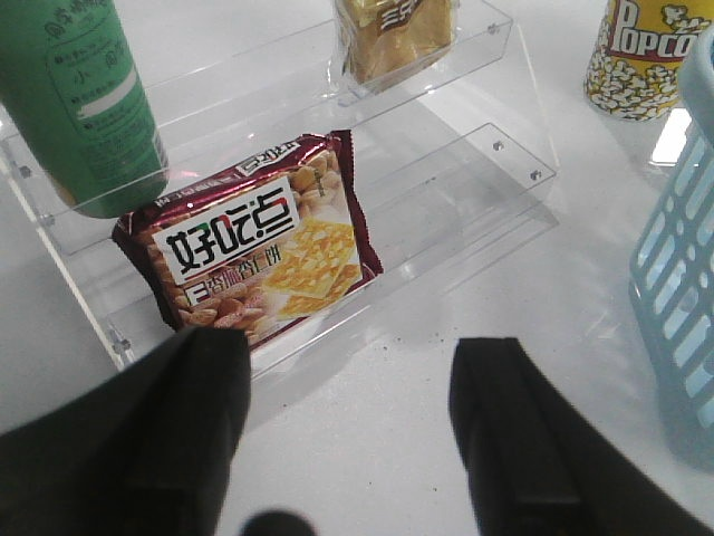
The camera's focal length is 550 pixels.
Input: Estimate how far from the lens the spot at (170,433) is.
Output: That's 0.082 metres.
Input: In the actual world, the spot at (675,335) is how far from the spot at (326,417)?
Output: roughly 0.226 metres
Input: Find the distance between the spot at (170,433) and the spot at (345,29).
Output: It comes to 0.317 metres.
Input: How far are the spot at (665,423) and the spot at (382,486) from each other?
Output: approx 0.186 metres
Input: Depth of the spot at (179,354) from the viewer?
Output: I'd say 0.101 metres.
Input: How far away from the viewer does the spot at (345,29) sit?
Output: Maybe 0.352 metres.
